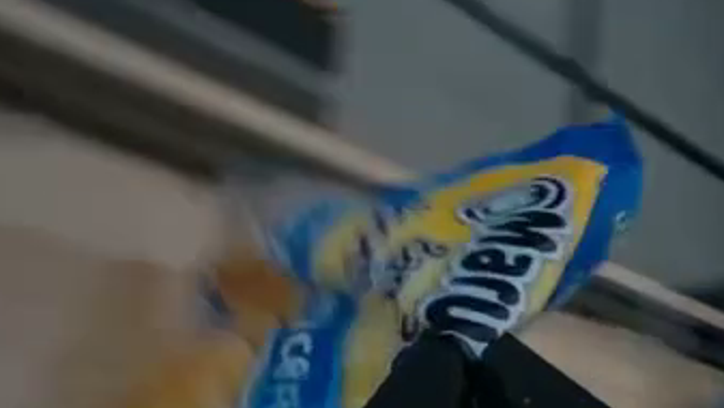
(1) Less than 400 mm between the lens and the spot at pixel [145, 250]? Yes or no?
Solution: yes
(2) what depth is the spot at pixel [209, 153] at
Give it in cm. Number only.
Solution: 26.3
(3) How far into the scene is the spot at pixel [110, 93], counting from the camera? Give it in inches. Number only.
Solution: 9.6
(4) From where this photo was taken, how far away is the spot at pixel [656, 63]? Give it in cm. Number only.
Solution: 217.5
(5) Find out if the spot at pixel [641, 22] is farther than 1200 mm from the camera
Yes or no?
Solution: yes
